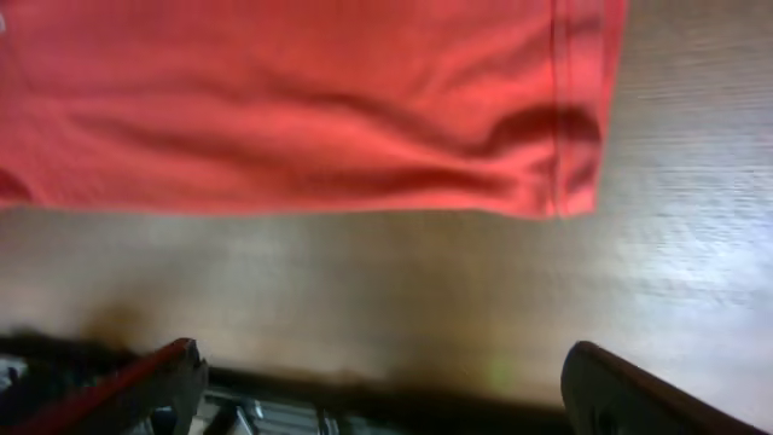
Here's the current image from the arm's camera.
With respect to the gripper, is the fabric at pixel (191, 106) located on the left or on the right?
left
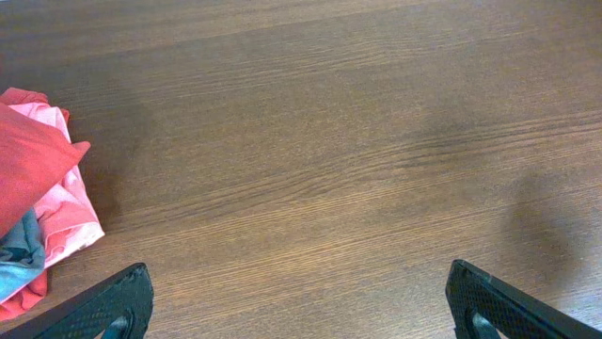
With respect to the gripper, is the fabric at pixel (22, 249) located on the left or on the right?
left
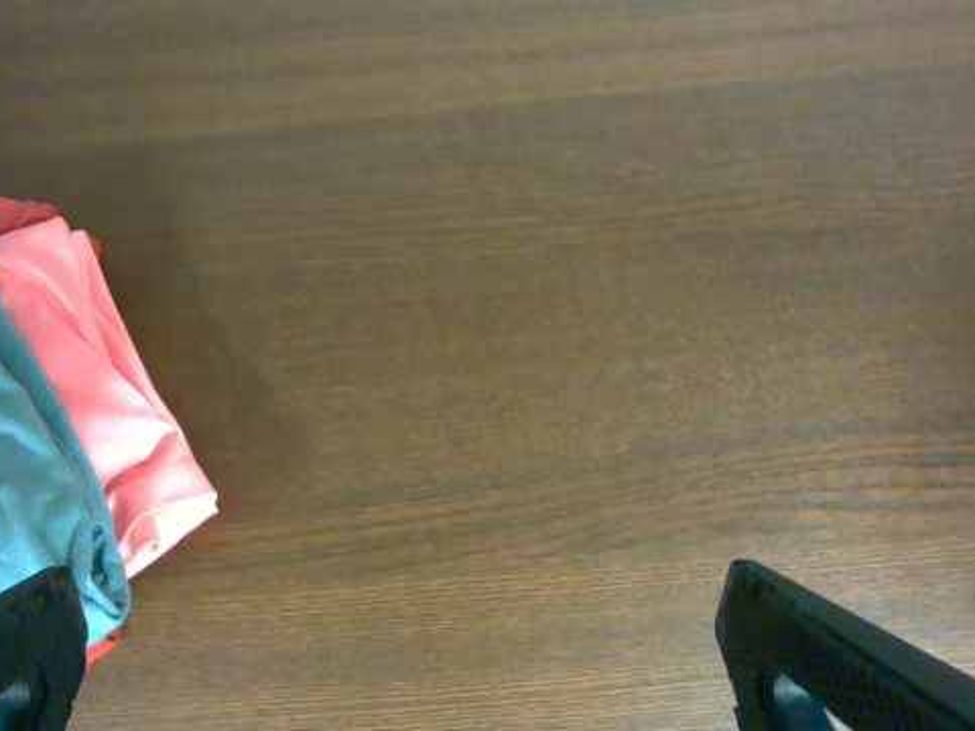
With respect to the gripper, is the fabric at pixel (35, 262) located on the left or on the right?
left
